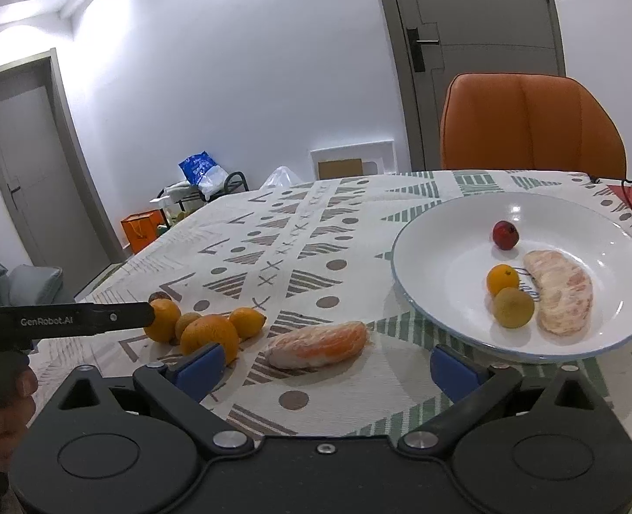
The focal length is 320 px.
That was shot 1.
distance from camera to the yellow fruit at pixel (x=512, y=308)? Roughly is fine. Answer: 17 centimetres
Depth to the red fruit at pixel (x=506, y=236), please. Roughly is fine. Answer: 24 centimetres
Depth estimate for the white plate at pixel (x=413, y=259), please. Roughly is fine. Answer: 23 centimetres
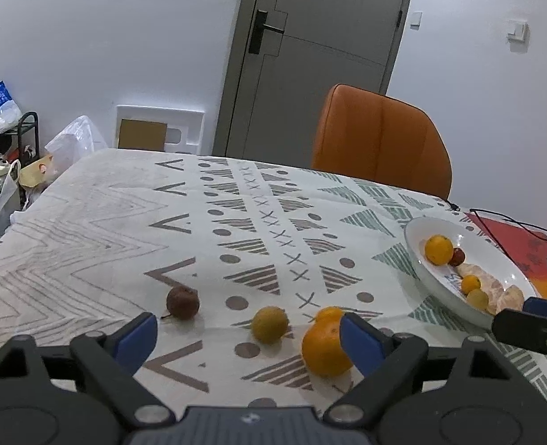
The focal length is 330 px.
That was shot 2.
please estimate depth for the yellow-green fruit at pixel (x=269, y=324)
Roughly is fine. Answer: 22 centimetres
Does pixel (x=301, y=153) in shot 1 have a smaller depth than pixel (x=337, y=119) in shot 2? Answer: no
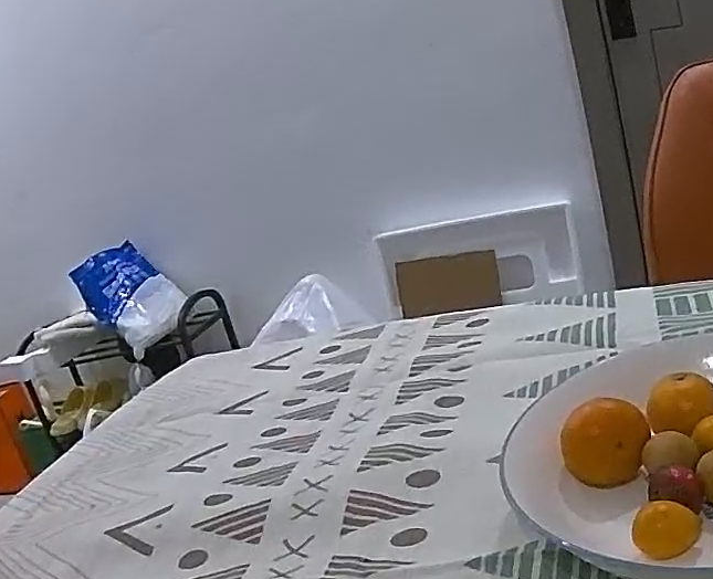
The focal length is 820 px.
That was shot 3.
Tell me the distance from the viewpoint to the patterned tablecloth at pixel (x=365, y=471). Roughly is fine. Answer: 45 centimetres
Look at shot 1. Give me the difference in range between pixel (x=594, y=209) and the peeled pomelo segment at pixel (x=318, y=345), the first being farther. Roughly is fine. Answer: 8 centimetres
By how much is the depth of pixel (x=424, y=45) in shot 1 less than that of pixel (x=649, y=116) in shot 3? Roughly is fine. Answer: 41 centimetres
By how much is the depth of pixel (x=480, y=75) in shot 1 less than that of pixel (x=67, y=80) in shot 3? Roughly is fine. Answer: 152 centimetres
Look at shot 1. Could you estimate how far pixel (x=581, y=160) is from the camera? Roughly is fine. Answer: 54 centimetres
